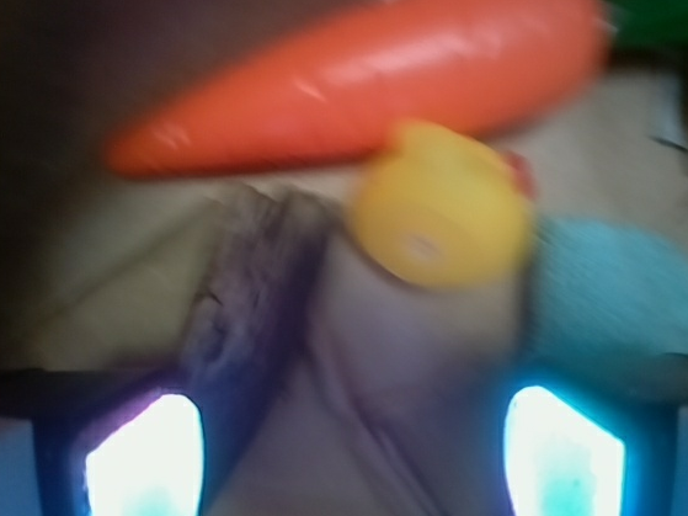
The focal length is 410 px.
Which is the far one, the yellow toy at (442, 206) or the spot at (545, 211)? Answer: The spot at (545, 211)
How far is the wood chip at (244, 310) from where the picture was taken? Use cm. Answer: Around 7.7 cm
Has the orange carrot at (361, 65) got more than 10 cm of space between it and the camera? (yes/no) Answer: No
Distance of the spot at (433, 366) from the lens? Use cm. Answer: Around 8.6 cm
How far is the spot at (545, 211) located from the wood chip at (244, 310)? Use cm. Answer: Around 6.8 cm
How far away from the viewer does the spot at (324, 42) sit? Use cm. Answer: Around 6.5 cm
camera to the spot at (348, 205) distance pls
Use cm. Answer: Around 8.3 cm
